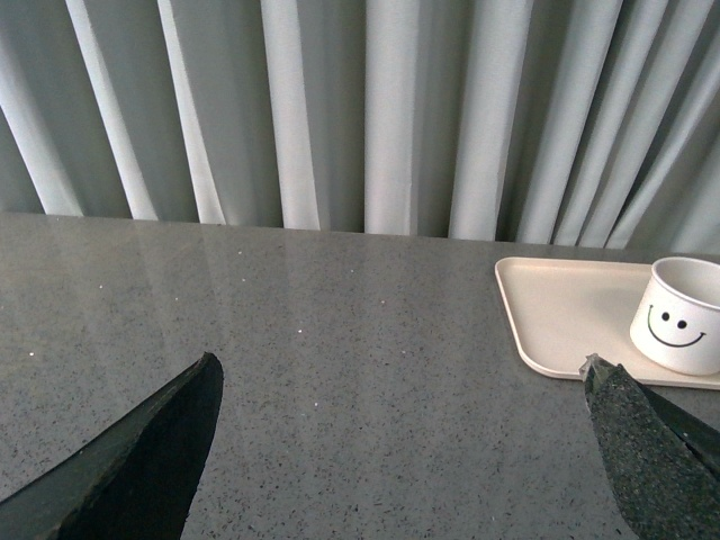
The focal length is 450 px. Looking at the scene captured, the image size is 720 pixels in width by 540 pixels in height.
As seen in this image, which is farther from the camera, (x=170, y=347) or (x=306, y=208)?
(x=306, y=208)

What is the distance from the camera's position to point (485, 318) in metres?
0.511

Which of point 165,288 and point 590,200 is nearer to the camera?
point 165,288

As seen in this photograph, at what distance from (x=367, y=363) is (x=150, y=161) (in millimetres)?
474

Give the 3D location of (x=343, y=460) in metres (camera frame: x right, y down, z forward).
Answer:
(-0.012, 0.144, 0.351)

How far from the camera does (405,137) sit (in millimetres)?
599

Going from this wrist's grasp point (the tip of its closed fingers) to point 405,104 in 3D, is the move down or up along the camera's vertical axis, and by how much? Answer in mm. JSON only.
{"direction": "up", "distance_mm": 242}

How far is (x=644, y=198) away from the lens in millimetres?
616

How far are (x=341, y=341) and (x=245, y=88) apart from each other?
1.254 feet

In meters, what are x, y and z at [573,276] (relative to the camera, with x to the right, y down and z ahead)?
(0.283, -0.001, 0.590)

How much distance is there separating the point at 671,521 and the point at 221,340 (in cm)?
44.9

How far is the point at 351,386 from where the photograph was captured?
0.419m

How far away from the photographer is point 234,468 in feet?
1.130

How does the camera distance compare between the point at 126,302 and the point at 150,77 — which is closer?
the point at 126,302

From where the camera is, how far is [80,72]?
24.66 inches

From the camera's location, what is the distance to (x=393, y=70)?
0.549 m

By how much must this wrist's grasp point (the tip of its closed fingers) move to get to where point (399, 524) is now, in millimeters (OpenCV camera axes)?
(19, 150, 207)

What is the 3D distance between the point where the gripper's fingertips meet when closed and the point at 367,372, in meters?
0.341

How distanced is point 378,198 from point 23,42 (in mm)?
526

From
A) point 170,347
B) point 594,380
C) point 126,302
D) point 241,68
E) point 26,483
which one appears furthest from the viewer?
point 241,68

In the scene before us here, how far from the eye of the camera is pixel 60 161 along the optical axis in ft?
2.269

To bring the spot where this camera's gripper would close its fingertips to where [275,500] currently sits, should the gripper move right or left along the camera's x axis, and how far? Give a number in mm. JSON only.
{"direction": "left", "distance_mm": 70}

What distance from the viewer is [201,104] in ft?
1.921

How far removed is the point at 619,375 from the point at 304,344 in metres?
0.398

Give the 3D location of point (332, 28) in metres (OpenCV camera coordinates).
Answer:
(-0.033, -0.308, 0.554)

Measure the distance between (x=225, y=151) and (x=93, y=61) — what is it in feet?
0.636

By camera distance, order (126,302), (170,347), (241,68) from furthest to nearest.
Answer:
1. (241,68)
2. (126,302)
3. (170,347)
